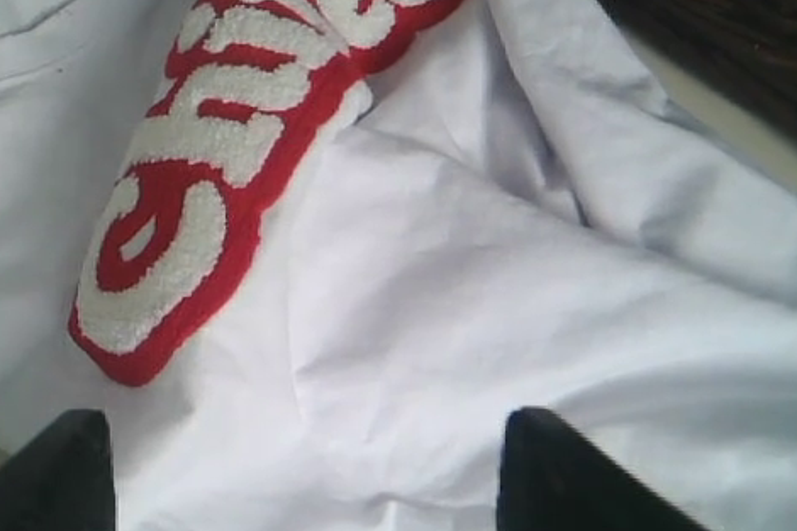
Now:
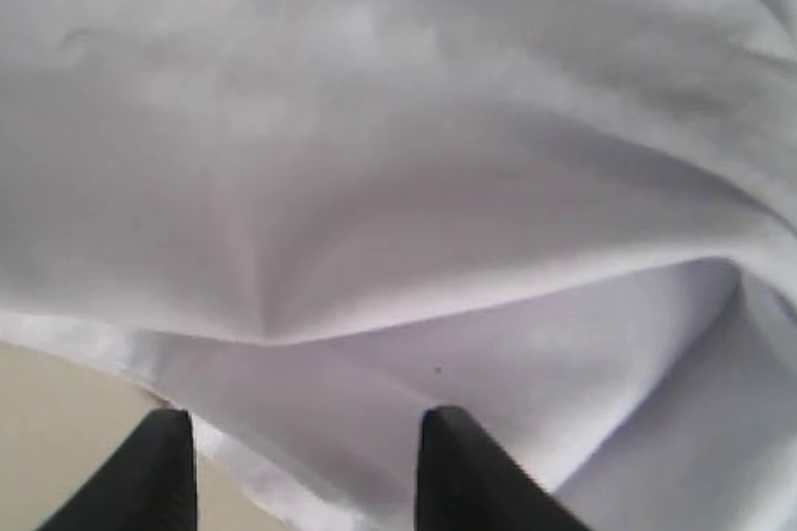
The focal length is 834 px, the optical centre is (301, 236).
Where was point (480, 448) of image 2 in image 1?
on the gripper
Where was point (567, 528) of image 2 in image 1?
on the gripper
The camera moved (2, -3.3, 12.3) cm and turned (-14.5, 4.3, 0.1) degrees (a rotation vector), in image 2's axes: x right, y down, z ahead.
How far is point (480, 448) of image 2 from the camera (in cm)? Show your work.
Match in image 1: it moves with the camera, so can't triangulate
Estimated depth: about 10.2 cm
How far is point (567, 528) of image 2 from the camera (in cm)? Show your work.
Match in image 1: it moves with the camera, so can't triangulate
Estimated depth: about 8.4 cm
